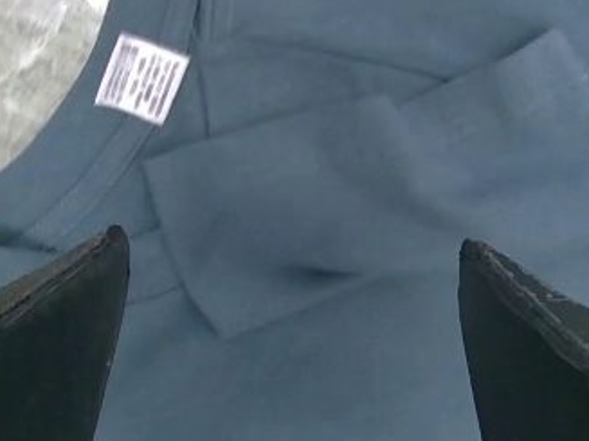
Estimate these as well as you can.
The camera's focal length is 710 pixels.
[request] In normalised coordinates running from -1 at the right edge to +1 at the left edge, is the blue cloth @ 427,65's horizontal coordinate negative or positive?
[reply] negative
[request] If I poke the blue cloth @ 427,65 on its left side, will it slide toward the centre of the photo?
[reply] no
